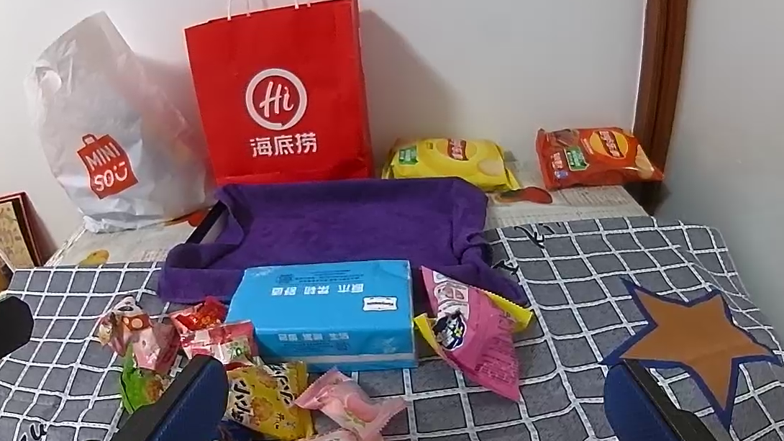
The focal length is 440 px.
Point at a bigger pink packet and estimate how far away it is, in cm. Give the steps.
Location: (470, 332)
Opposite edges: (449, 363), (493, 302)
Size in the image = √((493 − 449)² + (363 − 302)²) = 75 px
True size ≈ 5.7 cm
Depth = focal length × true size ÷ size in the image = 440 × 5.7 ÷ 75 = 33.4 cm
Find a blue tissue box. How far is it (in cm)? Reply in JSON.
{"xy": [345, 316], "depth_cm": 33.7}
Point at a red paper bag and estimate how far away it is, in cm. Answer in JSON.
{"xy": [277, 79], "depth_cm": 52.9}
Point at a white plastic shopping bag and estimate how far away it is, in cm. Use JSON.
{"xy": [118, 144], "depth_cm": 50.3}
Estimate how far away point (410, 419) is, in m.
0.32
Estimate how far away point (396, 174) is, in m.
0.61
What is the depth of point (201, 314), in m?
0.35
